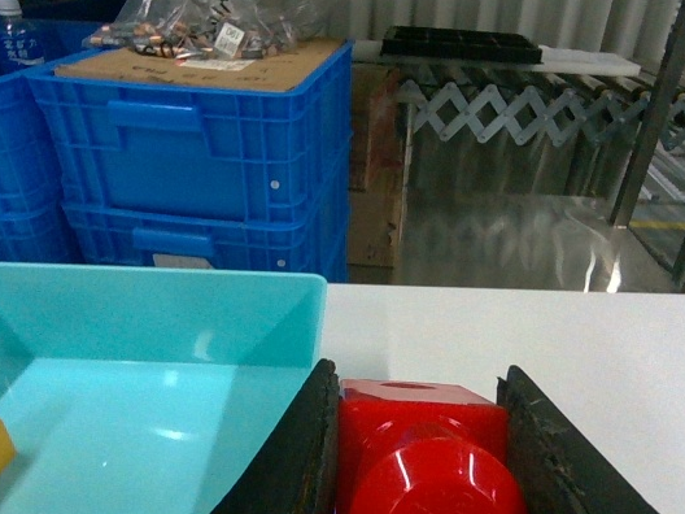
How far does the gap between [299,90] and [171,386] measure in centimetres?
33.5

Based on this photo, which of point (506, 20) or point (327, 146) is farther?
point (506, 20)

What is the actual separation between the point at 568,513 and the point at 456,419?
22 mm

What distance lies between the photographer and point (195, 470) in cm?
39.5

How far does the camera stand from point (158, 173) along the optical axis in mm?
633

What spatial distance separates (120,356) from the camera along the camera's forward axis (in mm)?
490

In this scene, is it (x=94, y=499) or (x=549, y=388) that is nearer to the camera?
(x=94, y=499)

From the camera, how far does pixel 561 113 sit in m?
1.469

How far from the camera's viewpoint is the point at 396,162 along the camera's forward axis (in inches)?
46.66

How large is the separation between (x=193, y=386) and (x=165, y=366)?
0.132ft

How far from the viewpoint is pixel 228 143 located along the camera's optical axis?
59.9cm

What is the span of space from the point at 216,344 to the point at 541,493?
0.427 metres

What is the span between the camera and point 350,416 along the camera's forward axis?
86 mm

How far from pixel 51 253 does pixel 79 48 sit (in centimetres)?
44.9

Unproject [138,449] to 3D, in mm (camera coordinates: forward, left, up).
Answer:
(410, 159, -151)

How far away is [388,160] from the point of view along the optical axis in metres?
1.180

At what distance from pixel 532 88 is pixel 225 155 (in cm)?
109.7

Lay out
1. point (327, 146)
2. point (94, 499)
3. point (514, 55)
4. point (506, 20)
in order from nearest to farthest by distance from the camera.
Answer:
point (94, 499), point (327, 146), point (514, 55), point (506, 20)

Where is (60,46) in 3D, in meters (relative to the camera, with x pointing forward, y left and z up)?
(0.931, 0.489, 0.366)

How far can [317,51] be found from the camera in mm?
823

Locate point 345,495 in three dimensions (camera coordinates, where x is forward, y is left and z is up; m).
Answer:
(0.078, 0.000, -0.036)

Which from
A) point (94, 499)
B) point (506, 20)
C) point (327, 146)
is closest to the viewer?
point (94, 499)
